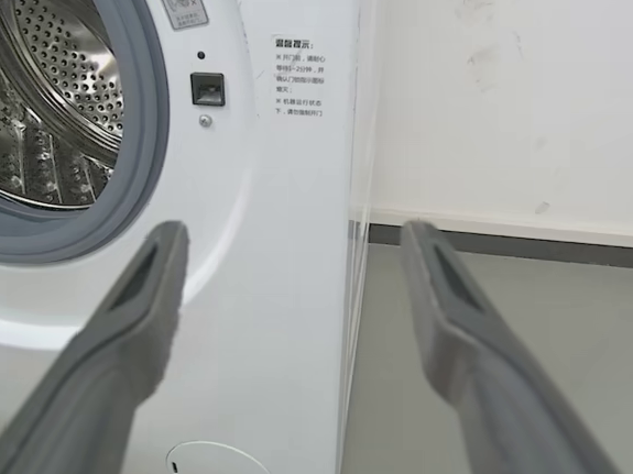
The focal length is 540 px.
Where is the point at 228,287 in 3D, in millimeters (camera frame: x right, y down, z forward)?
(-68, 38, 411)

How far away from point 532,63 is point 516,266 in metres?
0.363

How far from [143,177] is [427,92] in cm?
62.9

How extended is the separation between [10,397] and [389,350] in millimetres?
509

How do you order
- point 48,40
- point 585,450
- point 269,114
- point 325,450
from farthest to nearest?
point 48,40 > point 325,450 > point 269,114 > point 585,450

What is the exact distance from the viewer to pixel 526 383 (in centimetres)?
7.9

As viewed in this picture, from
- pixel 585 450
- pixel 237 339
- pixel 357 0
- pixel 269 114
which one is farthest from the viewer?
pixel 237 339

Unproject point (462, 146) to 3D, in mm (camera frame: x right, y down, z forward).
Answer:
(248, -156, 939)

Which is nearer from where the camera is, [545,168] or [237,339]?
[237,339]

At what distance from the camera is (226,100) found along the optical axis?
0.352 m

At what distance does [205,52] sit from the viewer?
33.8cm

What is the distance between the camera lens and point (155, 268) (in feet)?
0.308

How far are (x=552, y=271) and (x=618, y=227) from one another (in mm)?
132

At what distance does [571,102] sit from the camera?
0.873 meters

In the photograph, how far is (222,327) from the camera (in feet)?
1.425

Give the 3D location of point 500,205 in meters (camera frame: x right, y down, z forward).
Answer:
(0.323, -0.058, 0.981)

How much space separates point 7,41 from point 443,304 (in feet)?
2.597

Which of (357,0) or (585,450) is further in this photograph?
(357,0)

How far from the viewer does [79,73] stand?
75.6cm

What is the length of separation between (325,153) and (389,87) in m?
0.609

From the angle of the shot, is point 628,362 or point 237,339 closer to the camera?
point 237,339

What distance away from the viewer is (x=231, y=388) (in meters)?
0.473

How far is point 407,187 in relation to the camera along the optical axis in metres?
0.995
